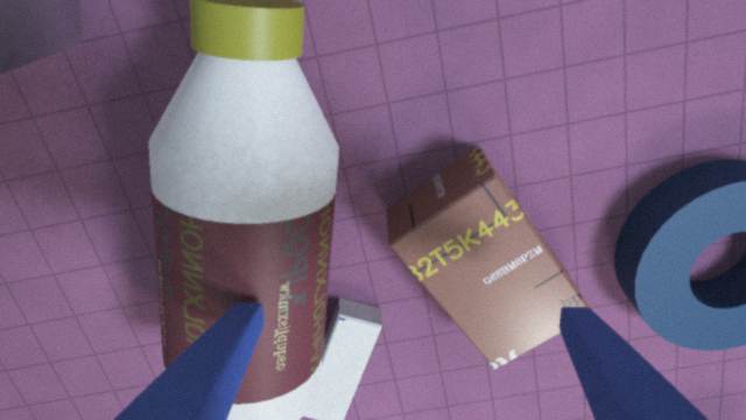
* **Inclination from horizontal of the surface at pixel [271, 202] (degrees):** 22
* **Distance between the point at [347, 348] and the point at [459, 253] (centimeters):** 6.5
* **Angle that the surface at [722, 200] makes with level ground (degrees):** 0
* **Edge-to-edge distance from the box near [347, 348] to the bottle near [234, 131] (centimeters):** 0.4
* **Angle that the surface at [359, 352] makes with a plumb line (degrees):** 90
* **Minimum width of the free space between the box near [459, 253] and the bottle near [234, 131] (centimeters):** 1.9
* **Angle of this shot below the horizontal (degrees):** 65
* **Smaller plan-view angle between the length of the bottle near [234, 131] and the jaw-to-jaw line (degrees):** 83
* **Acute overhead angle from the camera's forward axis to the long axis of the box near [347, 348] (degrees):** 20
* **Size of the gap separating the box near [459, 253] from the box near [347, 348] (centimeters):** 2.7
